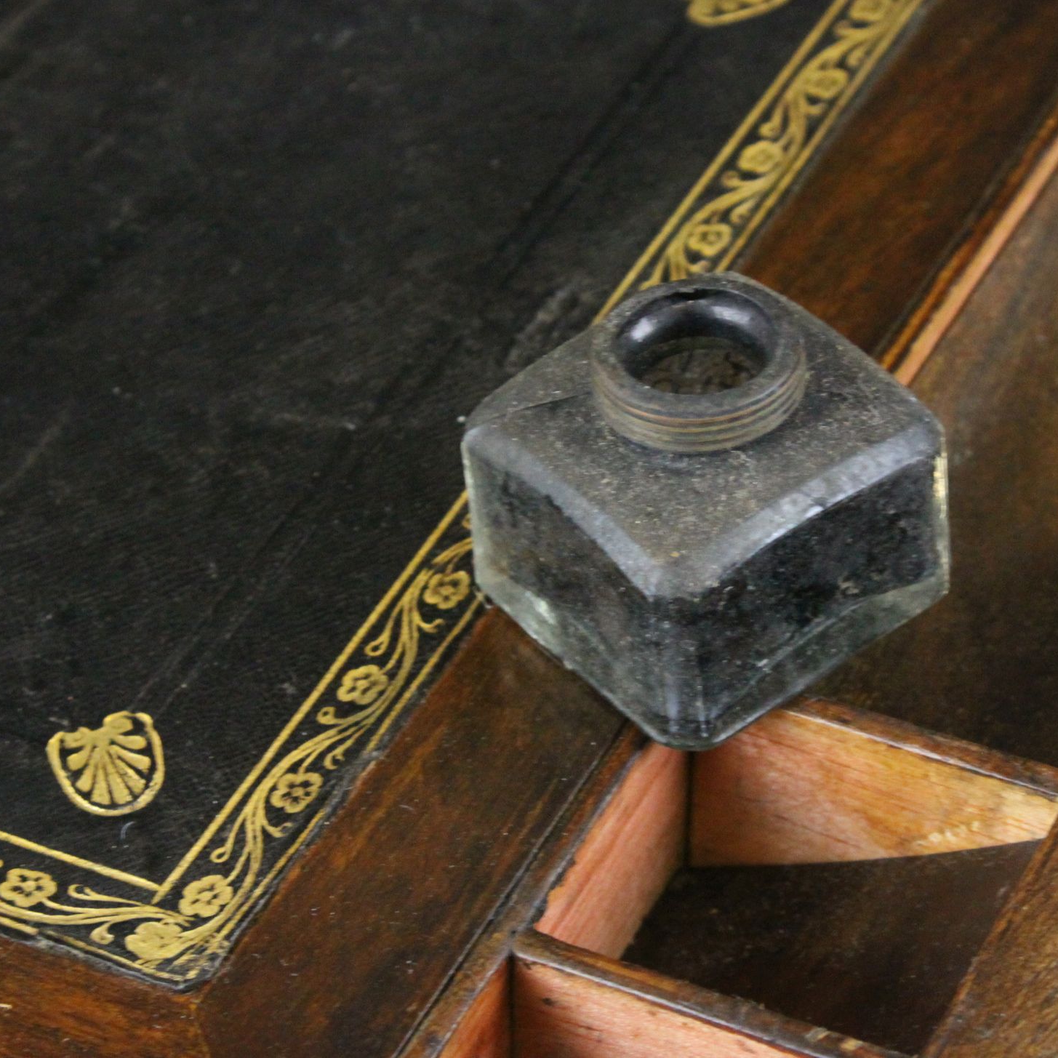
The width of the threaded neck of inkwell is 2.7 centimeters.
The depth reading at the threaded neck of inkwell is 45.9 centimeters.
